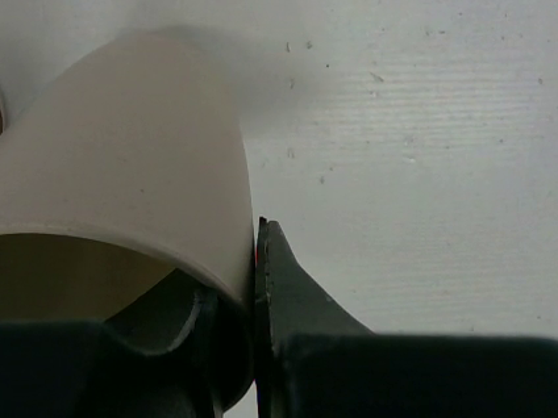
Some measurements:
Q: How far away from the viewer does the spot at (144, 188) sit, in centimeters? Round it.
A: Somewhere near 10 centimeters.
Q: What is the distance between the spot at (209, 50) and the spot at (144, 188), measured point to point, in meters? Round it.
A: About 0.11 meters apart.
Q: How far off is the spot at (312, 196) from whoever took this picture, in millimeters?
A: Depth: 226 millimeters.
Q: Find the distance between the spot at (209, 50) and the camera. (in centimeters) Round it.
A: Depth: 19 centimeters.
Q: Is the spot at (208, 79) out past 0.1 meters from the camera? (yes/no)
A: yes
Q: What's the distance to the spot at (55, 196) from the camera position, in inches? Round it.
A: The spot at (55, 196) sits about 4 inches away.
